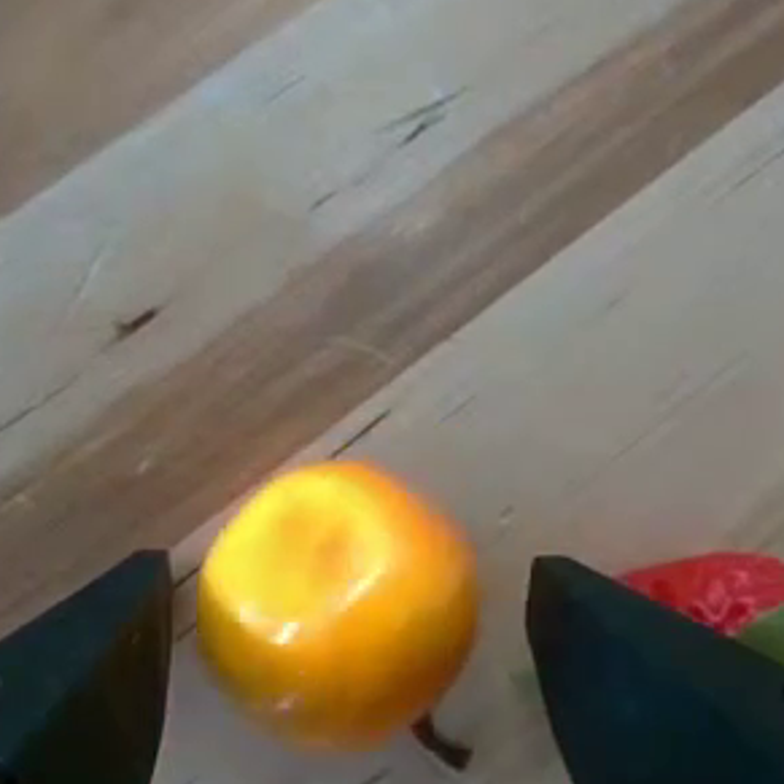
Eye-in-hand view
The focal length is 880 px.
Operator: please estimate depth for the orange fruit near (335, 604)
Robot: About 90 mm
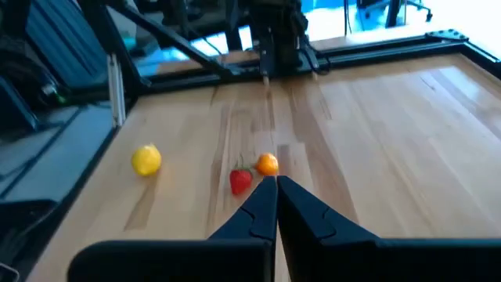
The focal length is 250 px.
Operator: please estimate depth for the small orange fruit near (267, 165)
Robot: About 353 mm
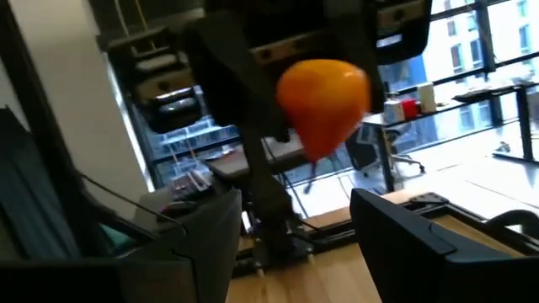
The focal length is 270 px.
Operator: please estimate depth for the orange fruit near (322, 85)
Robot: About 88 mm
